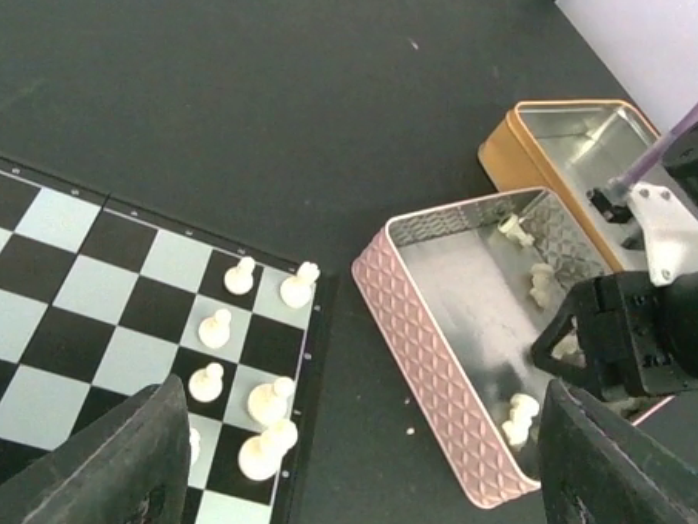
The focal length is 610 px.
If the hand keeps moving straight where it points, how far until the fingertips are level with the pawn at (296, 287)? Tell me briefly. Estimated 21.8 cm.
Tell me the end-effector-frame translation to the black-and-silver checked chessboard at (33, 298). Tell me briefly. You'd move 16.1 cm left, 9.1 cm down and 16.7 cm forward.
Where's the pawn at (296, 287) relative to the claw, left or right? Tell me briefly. Hmm, left.
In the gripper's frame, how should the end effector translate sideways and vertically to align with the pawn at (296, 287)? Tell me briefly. Shift 4.1 cm left and 11.6 cm down.
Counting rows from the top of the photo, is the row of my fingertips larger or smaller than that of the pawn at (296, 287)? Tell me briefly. The row number is larger for the fingertips.
